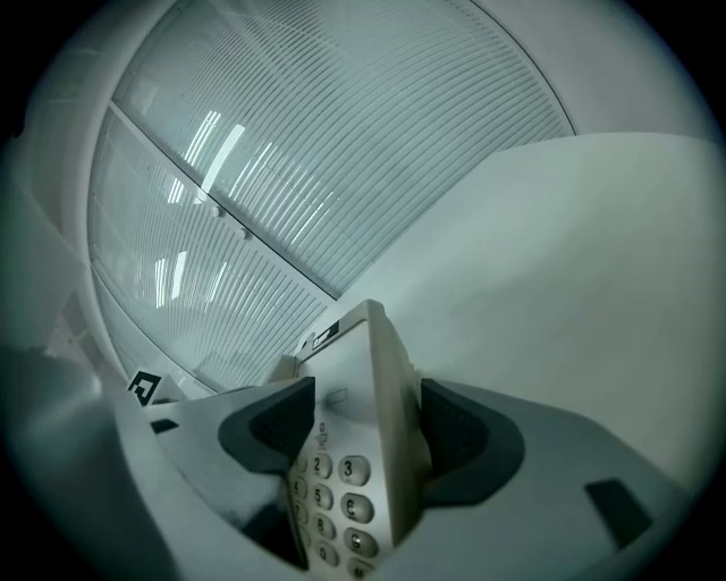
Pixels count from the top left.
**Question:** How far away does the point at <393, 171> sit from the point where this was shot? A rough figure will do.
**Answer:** The camera is separated from the point at <393, 171> by 376 mm.

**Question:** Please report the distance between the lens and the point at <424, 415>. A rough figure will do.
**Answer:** Seen from the camera, the point at <424, 415> lies at a depth of 75 mm.

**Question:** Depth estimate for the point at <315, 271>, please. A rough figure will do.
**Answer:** From the viewpoint of this photo, the point at <315, 271> is 497 mm away.

